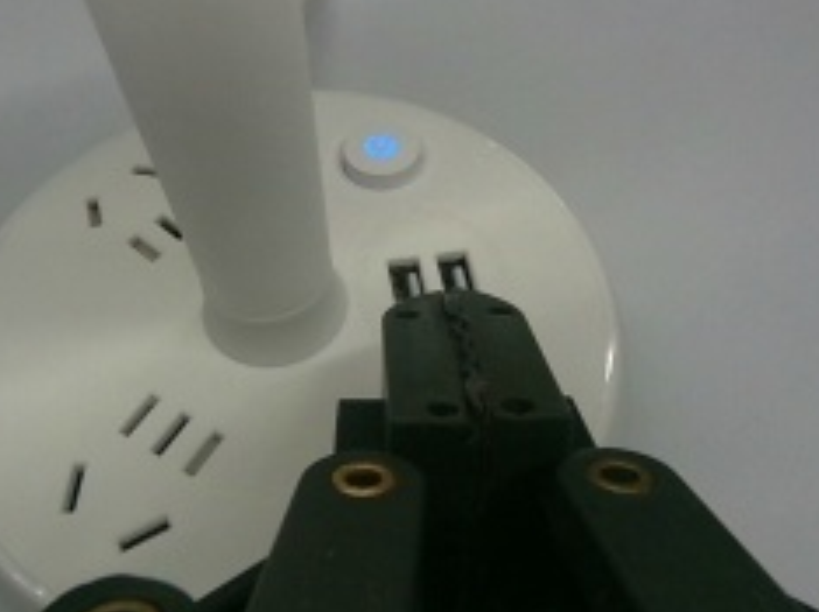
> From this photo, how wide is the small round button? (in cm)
1.5
